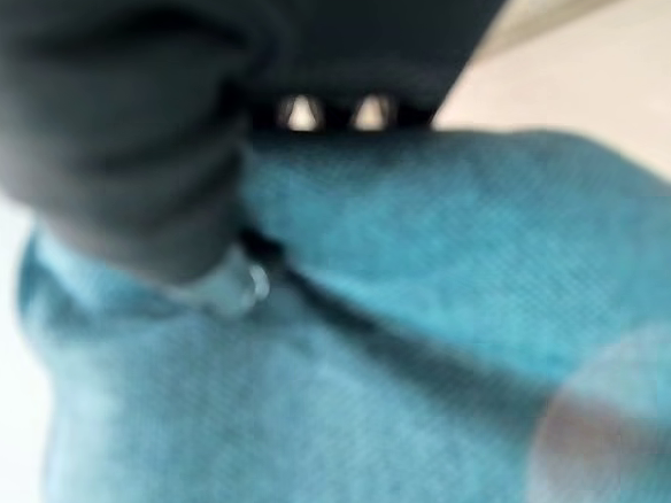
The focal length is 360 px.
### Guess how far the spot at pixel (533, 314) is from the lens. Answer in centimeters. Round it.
roughly 9 centimeters

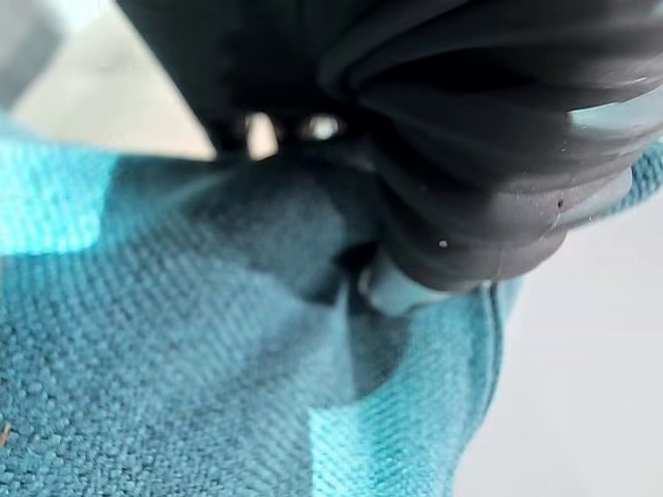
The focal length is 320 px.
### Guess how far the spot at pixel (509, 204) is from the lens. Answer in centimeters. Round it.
roughly 6 centimeters

